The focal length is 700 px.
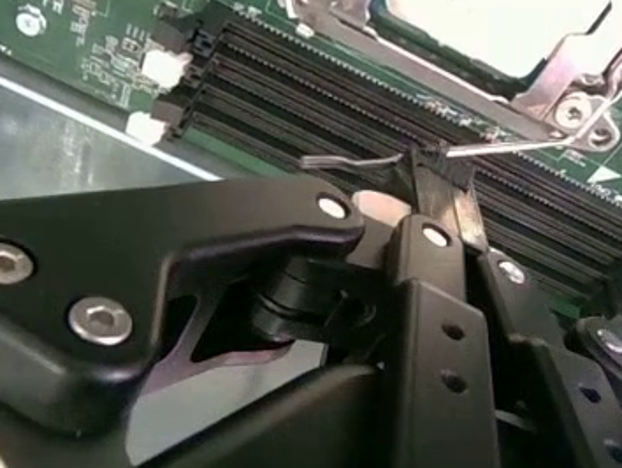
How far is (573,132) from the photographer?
169 millimetres

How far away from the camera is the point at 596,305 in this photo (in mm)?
203

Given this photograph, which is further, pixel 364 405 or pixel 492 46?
pixel 492 46

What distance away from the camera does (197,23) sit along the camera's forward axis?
16.8cm

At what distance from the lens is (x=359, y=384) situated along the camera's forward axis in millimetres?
88

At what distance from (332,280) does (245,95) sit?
0.090 meters

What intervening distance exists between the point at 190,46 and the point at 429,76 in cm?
5.8

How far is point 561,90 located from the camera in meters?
0.161

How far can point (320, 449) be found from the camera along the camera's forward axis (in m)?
0.076

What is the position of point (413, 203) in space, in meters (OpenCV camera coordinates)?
(0.021, -0.006, 0.141)

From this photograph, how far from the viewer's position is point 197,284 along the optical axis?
97 millimetres

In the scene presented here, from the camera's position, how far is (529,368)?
3.94 inches

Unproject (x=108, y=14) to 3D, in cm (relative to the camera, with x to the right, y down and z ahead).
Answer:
(-5.2, -5.7, 18.6)

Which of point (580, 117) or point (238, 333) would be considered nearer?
point (238, 333)

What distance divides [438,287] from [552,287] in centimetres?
11.5

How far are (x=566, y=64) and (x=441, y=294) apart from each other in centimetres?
8.2

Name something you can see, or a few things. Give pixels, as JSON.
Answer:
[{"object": "thin wire locking lever", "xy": [341, 162]}]

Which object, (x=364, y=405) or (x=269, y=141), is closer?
(x=364, y=405)
